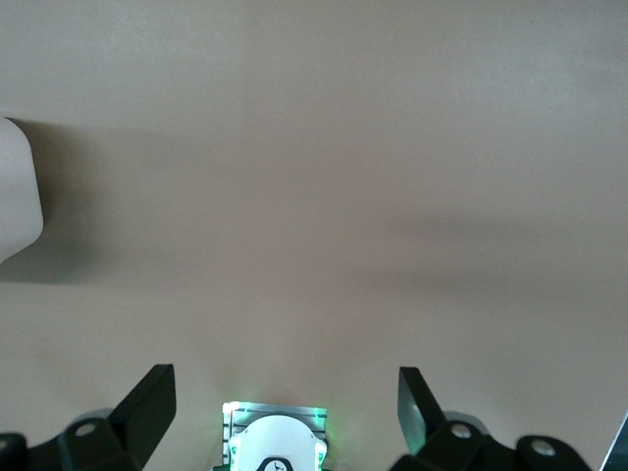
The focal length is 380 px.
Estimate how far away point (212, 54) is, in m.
0.521
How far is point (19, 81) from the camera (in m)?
0.529
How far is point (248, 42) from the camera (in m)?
0.516
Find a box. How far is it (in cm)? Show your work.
Location: (15, 186)
Endpoints: (22, 130), (22, 249)
Span in pixels = 249 - 130 = 119 px
Real span ≈ 16.5 cm
Distance from the camera = focal length · real span / span in pixels = 380 · 16.5 / 119 = 52.7 cm
